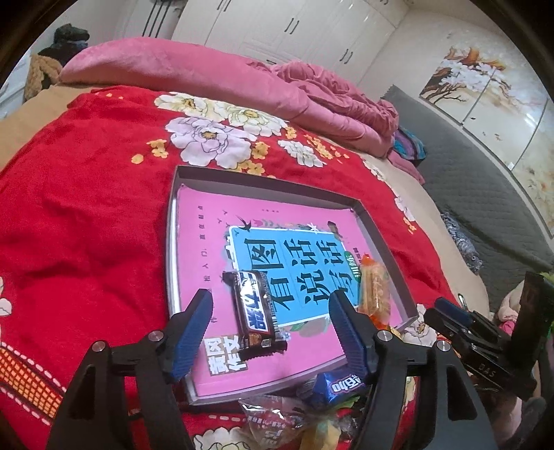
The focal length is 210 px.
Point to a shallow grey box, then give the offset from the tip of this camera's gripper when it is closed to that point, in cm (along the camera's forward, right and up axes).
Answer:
[263, 180], offset (14.3, -1.2, 10.9)

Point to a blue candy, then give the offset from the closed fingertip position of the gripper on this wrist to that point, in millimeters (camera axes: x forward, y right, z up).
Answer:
(341, 385), offset (-11, 49, -71)

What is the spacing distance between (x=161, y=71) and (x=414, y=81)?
246.2cm

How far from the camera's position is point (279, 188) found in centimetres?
29.1

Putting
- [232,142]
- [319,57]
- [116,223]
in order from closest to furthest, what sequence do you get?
[116,223] → [232,142] → [319,57]

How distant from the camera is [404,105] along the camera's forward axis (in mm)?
1473

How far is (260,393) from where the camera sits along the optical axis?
11.5 cm

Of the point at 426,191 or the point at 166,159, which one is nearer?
the point at 166,159

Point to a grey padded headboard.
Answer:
(484, 193)

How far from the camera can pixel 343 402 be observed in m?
0.11

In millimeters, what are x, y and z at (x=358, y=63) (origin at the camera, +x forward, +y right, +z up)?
(1936, 1116, 2273)

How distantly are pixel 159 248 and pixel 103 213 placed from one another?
72mm

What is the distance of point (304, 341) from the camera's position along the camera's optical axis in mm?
187

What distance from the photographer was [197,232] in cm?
20.7

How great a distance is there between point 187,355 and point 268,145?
35.4 cm

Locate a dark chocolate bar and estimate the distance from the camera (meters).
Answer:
(256, 309), 0.168 meters

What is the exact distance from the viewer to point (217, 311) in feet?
0.56

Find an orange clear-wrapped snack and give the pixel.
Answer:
(374, 290)

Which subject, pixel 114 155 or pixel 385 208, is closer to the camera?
pixel 114 155

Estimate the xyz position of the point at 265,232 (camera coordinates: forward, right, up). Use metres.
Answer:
(0.253, -0.008, 0.006)

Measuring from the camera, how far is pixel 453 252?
707 millimetres

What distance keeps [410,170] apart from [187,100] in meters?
1.48
